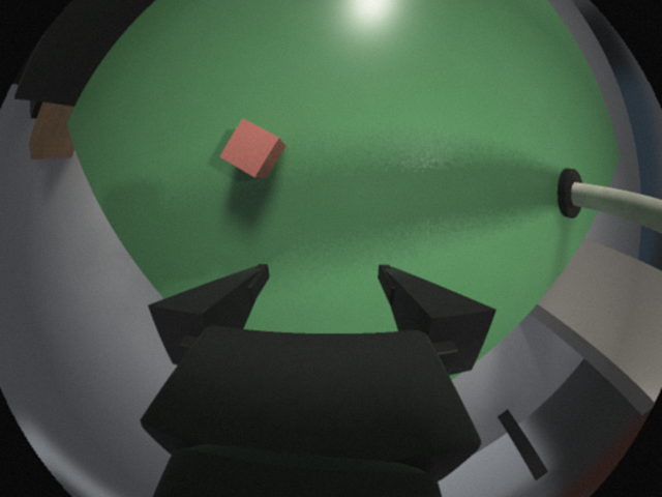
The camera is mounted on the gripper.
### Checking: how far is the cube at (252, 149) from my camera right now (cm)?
17.4 centimeters or so.

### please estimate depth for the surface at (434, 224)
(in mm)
It's about 240 millimeters away.

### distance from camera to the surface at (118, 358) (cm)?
Approximately 112.5 centimeters.

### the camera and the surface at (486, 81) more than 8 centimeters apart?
Yes.

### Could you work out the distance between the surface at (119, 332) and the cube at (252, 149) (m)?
I'd say 1.882 meters.

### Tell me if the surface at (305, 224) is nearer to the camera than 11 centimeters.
No.

